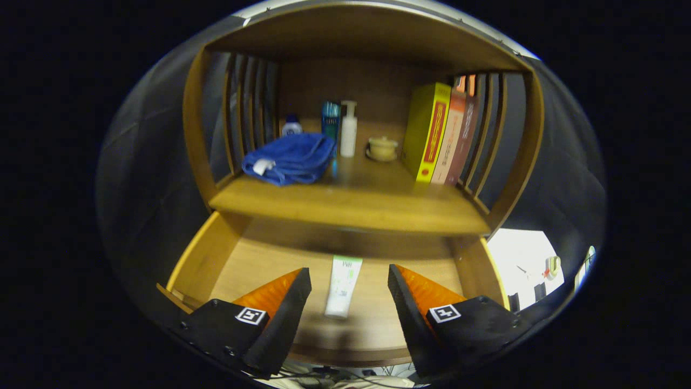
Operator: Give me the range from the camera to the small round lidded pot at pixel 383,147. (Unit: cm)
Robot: 45.4
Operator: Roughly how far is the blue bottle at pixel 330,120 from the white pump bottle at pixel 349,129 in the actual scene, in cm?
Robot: 6.4
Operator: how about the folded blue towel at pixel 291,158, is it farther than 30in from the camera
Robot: no
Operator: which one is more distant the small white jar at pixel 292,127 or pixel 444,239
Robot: small white jar at pixel 292,127
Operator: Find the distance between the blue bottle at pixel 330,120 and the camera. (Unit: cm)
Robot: 42.6
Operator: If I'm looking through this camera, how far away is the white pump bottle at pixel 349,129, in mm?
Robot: 464
